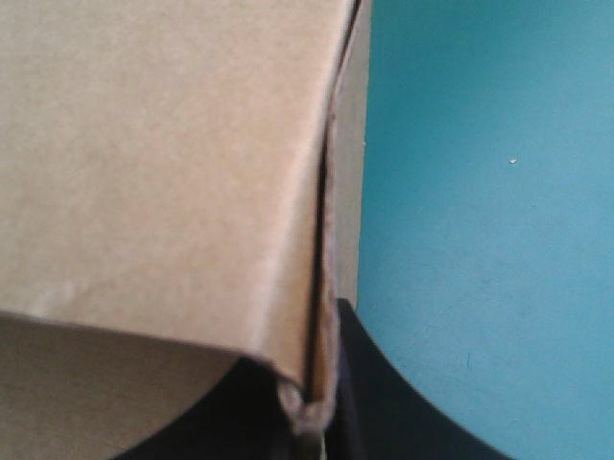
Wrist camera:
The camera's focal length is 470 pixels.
In this photo, does the surface at (426,431) lie less than 3 centimetres from the point the shot was taken from? (Y/N)
N.

How far do you reckon the surface at (592,312) is from the surface at (386,402)?
21 centimetres.

Compute the depth of the surface at (386,402) in camera coordinates.
7 centimetres.

How far away from the viewer does the surface at (323,379) sit?
8 centimetres.

